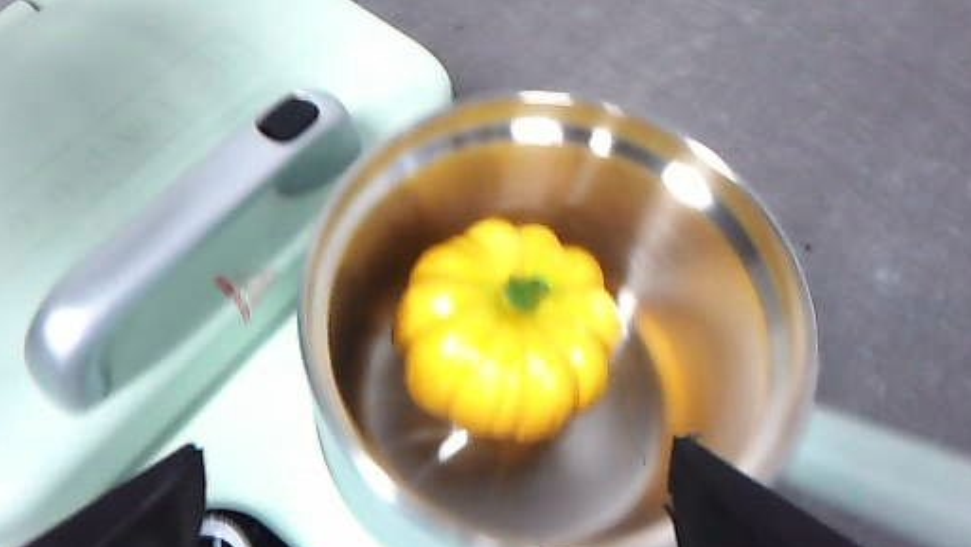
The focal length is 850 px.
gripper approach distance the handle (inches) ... 6
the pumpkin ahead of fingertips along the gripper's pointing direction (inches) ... 6
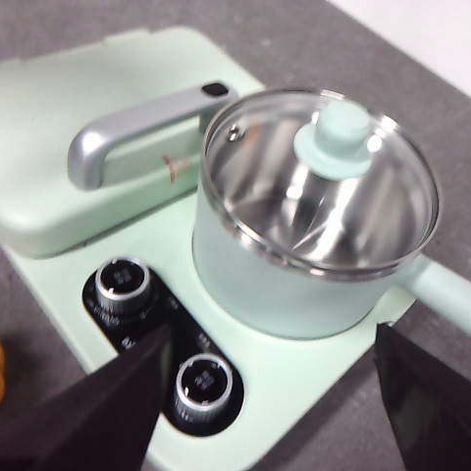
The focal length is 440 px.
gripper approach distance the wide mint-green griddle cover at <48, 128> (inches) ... 9
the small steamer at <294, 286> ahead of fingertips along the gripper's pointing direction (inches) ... 5
